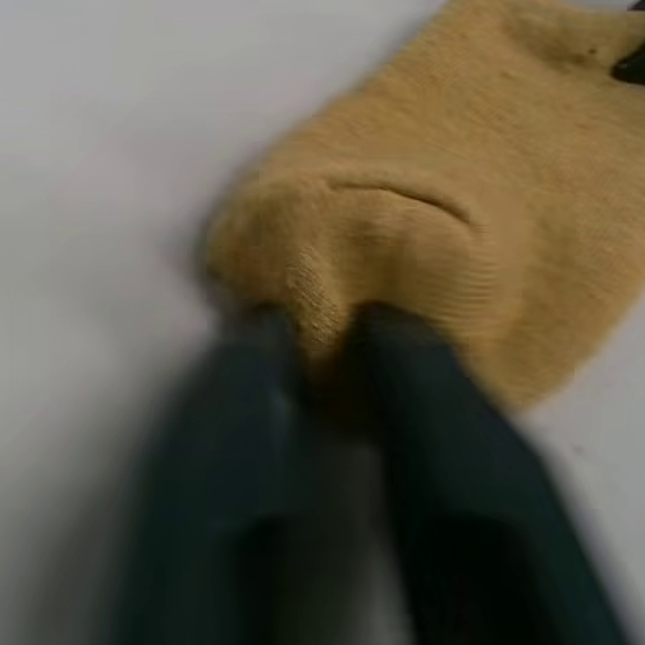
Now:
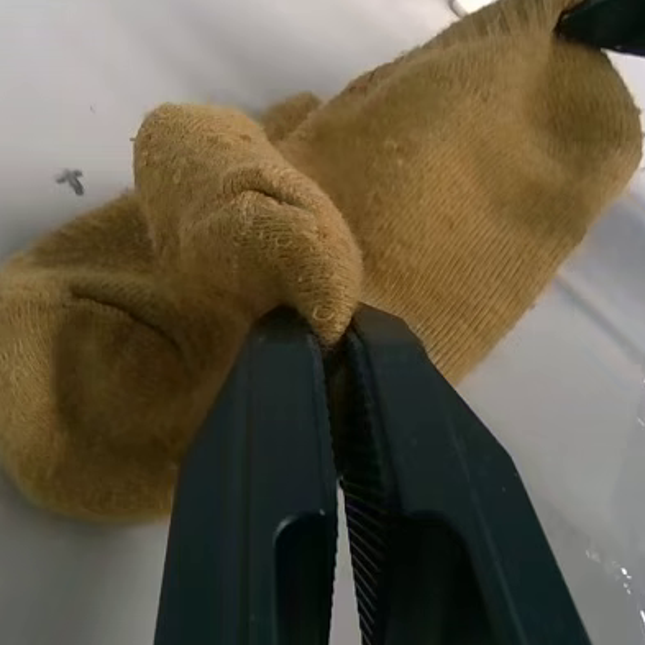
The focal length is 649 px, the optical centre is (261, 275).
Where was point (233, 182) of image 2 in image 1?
moved
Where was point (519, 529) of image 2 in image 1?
on the gripper
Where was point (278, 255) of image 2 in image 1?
moved
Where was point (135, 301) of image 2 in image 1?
moved
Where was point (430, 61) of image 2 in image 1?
moved
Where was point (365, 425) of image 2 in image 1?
on the gripper
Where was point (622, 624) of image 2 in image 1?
out of view
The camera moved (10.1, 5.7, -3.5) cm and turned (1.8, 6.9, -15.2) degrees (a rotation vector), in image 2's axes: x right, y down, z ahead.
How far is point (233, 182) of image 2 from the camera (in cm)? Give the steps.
In image 1: it moved, so can't triangulate
Depth by eye ≈ 9.6 cm
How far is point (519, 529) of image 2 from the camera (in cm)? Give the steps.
In image 1: it moves with the camera, so can't triangulate
Depth by eye ≈ 6.0 cm
